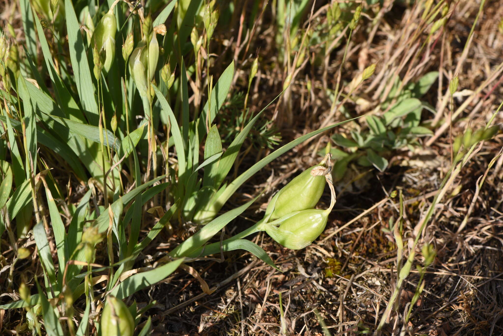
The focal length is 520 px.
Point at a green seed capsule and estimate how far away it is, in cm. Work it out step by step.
Pixel: (299, 228)
Opposite edges: (272, 238), (328, 217)
Size in pixels = sqrt((328 - 272)^2 + (238 - 217)^2) = 60 px
Physical size ≈ 4.0 cm
Depth = focal length * physical size / size in pixels = 520 * 4.0 / 60 = 34.7 cm
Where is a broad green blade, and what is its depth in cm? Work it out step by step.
Pixel: (265, 162)
Opposite edges: (215, 204), (356, 118)
Size in pixels = sqrt((356 - 215)^2 + (204 - 118)^2) = 165 px
Physical size ≈ 11.8 cm
Depth = focal length * physical size / size in pixels = 520 * 11.8 / 165 = 37.2 cm
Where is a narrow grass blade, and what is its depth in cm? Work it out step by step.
Pixel: (173, 131)
Opposite edges: (154, 85), (184, 174)
Size in pixels = sqrt((184 - 154)^2 + (174 - 85)^2) = 94 px
Physical size ≈ 6.5 cm
Depth = focal length * physical size / size in pixels = 520 * 6.5 / 94 = 36.0 cm
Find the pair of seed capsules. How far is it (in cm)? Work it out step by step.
Pixel: (300, 208)
Opposite edges: (279, 242), (330, 154)
Size in pixels = sqrt((330 - 279)^2 + (242 - 154)^2) = 102 px
Physical size ≈ 7.0 cm
Depth = focal length * physical size / size in pixels = 520 * 7.0 / 102 = 35.7 cm
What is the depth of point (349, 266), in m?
0.434
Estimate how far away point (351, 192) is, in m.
0.490
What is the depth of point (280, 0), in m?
0.501
